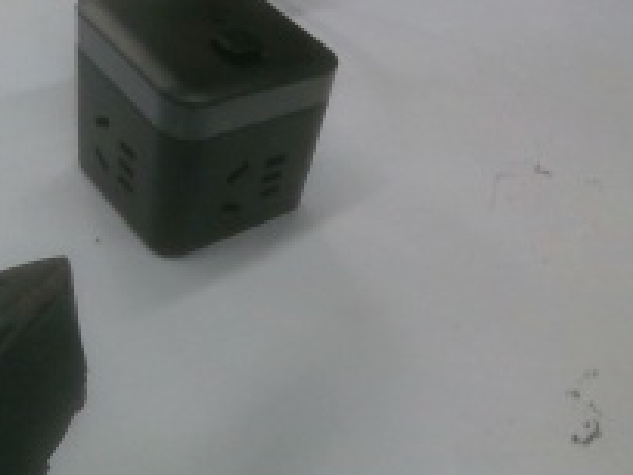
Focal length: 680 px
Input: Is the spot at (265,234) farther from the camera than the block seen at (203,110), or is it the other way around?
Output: the spot at (265,234)
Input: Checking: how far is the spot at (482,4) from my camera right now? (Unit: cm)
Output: 41.1 cm
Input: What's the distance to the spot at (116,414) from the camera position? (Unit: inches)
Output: 6.5 in
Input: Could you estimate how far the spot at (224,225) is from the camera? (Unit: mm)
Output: 210 mm
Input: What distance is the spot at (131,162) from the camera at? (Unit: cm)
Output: 19.3 cm
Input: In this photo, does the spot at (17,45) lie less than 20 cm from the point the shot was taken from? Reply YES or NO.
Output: NO
